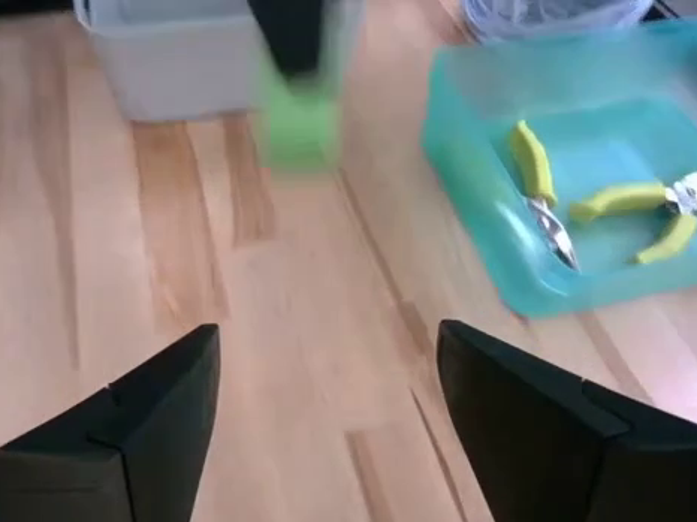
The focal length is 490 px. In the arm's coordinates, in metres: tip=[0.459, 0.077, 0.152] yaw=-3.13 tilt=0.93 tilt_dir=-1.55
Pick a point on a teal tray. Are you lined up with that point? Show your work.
Teal tray: pixel (642, 99)
Spot straight below the gripper: (313, 476)
Error right in the image ≈ 0.283 m
Error up in the image ≈ 0.299 m
Image right, in the arm's axes = (cos(yaw), sin(yaw)) = (cos(-3.13), sin(-3.13)) = (-1.000, -0.012)
Image up, in the arm's axes = (-sin(yaw), cos(yaw)) = (0.012, -1.000)
Move = error right · image right + error up · image up = 0.283 · (-1.000, -0.012) + 0.299 · (0.012, -1.000) = (-0.279, -0.302) m
Goal = tip + move = (0.459, 0.077) + (-0.279, -0.302) = (0.180, -0.225) m
Length of the move = √((-0.279)² + (-0.302)²) = 0.411 m
Lined up (within 0.02 m)? 0.411 ≥ 0.02, so no
